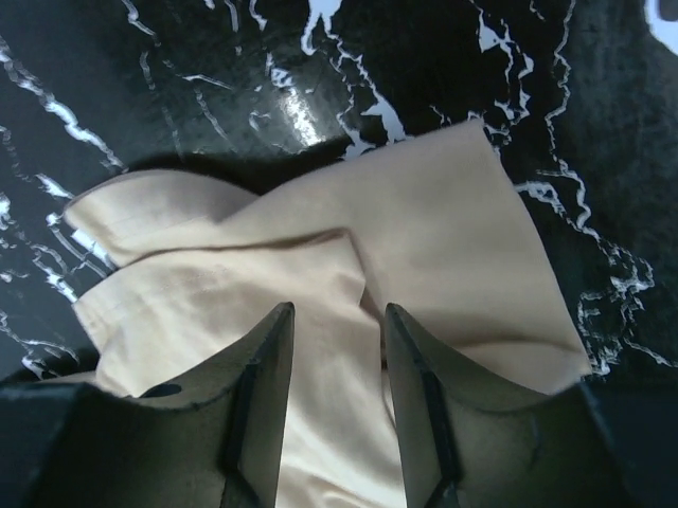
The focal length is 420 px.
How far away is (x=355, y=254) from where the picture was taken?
157 mm

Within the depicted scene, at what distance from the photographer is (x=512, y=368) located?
170 millimetres

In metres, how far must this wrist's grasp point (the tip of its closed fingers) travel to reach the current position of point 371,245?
0.029

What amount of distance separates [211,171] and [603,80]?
0.134 m

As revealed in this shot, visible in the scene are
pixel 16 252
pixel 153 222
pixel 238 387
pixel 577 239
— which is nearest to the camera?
pixel 238 387

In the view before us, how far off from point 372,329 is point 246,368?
0.302 feet

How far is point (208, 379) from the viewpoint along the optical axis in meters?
0.082

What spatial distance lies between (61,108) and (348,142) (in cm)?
11.5

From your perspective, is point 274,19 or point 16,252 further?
point 16,252

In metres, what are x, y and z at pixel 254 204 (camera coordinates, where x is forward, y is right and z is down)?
(0.156, -0.033, -0.020)

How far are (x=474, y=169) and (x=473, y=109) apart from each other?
19mm

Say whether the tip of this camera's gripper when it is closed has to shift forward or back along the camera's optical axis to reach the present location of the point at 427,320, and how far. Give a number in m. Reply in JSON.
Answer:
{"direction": "forward", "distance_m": 0.023}

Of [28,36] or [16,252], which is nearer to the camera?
[28,36]

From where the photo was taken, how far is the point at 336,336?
6.87 inches

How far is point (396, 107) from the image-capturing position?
132 millimetres

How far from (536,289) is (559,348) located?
1.25 inches

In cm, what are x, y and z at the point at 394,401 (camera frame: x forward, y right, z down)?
(12.4, 1.5, 4.3)

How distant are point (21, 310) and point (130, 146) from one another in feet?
0.536

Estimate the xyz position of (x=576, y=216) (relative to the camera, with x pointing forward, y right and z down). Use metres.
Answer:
(0.139, 0.079, -0.014)

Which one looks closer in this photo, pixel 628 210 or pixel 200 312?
pixel 628 210

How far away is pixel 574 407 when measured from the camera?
35 mm

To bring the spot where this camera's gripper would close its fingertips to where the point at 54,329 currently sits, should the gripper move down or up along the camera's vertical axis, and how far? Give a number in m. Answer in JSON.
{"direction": "down", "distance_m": 0.025}

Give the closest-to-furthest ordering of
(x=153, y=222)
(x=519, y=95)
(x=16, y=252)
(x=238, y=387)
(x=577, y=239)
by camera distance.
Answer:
(x=238, y=387) → (x=519, y=95) → (x=577, y=239) → (x=153, y=222) → (x=16, y=252)

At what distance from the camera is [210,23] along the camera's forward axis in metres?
0.129

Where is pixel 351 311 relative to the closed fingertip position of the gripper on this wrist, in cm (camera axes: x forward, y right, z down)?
(2.2, 0.5, 0.2)

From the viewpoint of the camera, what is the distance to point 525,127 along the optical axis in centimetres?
12.6

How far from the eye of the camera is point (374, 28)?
0.120 metres
